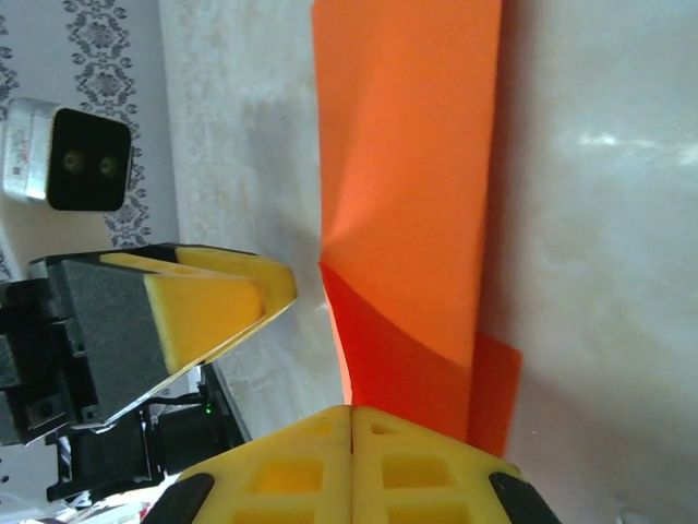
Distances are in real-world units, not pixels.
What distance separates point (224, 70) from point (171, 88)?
0.884 feet

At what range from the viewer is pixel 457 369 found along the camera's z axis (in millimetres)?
111

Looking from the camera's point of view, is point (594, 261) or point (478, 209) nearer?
point (594, 261)

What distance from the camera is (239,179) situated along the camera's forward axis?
0.293 m

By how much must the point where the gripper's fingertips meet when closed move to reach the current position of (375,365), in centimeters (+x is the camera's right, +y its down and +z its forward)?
(0.8, -0.4, 4.5)

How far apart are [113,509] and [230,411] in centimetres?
12.7

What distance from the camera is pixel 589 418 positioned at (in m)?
0.084

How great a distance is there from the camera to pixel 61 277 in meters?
0.150

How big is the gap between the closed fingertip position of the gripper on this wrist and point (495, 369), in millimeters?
38

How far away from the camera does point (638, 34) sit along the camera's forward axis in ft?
0.221

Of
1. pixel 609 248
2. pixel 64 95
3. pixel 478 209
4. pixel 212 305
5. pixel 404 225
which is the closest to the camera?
pixel 609 248

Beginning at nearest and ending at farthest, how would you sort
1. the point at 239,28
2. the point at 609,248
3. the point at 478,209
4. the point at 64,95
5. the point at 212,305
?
the point at 609,248 → the point at 478,209 → the point at 212,305 → the point at 239,28 → the point at 64,95

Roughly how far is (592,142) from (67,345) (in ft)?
0.590

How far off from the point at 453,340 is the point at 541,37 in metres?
0.071

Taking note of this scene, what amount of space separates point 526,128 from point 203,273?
0.116 metres

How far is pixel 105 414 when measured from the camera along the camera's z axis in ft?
0.500

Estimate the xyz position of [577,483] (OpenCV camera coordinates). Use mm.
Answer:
(47, 45, 88)

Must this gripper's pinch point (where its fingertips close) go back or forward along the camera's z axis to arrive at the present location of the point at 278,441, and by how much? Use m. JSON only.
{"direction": "back", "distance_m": 0.019}

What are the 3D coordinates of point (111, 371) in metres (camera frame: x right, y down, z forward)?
(-0.083, 0.037, 0.149)

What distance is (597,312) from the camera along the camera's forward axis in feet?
0.261

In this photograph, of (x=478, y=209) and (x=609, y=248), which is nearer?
(x=609, y=248)

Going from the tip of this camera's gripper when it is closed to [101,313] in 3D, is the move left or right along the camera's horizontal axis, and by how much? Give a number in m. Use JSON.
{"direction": "left", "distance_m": 0.086}

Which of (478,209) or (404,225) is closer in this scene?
(478,209)

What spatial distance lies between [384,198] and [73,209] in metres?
0.140

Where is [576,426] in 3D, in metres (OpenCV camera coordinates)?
(0.046, 0.032, 0.086)

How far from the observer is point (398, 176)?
124mm

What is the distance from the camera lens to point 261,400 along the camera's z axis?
0.316 m
